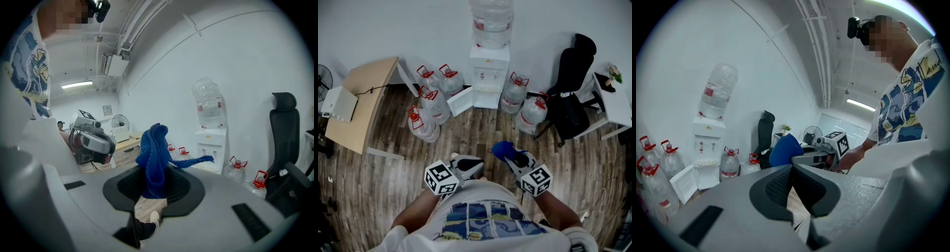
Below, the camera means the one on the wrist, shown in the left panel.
**Question:** Which of the dispenser seen at [212, 148] and point [95, 108] is the camera farther from?
Options: the dispenser seen at [212, 148] | point [95, 108]
**Answer:** point [95, 108]

**Question:** What's the depth of point [102, 76] in this frame?
Options: 2.37m | 10.99m | 5.11m
**Answer:** 2.37m

**Question:** What's the distance from my viewpoint to the cloth seen at [155, 160]?
Options: 0.26m | 0.13m | 0.09m | 0.18m
**Answer:** 0.09m

**Question:** Determine the distance from point [95, 108] to the dispenser seen at [212, 148].
Options: 9.81m | 4.93m
**Answer:** 4.93m

